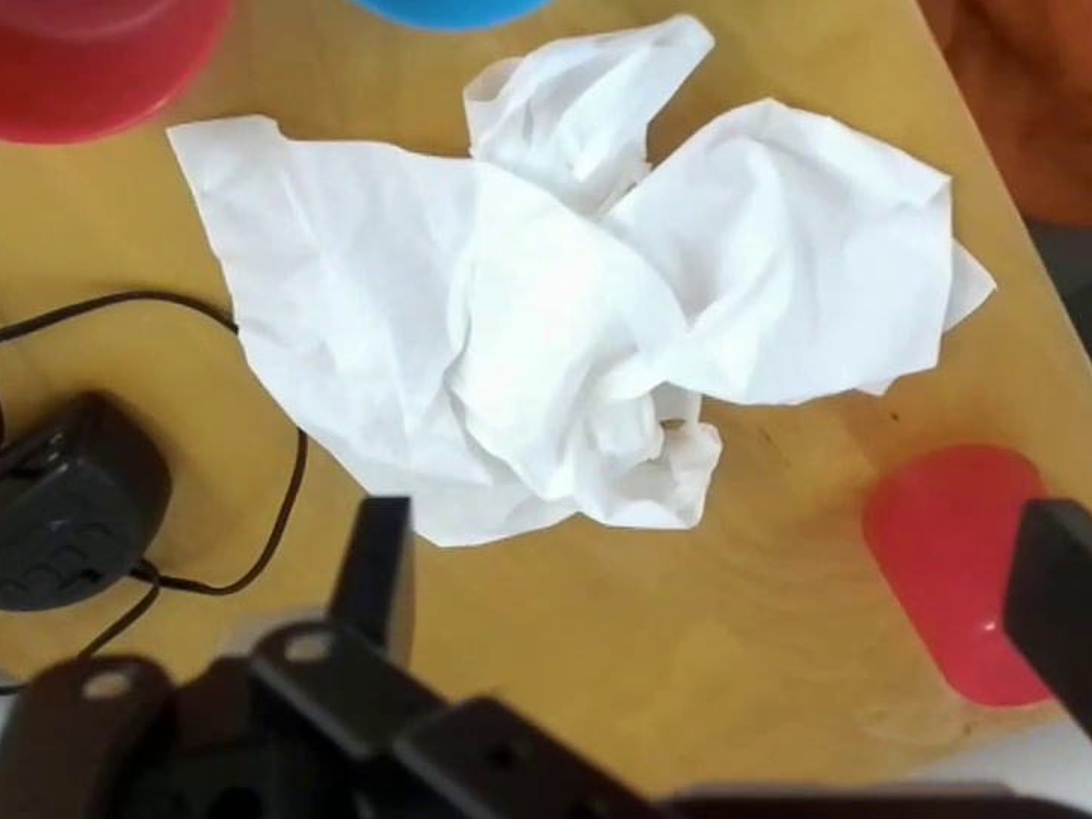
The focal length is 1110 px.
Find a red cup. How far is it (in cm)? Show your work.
Position in the image: (952, 579)
Opposite edges: (951, 448), (959, 694)
Size in pixels = sqrt((959 - 951)**2 + (694 - 448)**2) = 246 px
Physical size ~ 9.8 cm
Depth = focal length * physical size / size in pixels = 1110 * 9.8 / 246 = 44.2 cm
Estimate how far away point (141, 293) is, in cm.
39.8
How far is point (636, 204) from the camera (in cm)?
34.6
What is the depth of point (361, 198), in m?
0.355
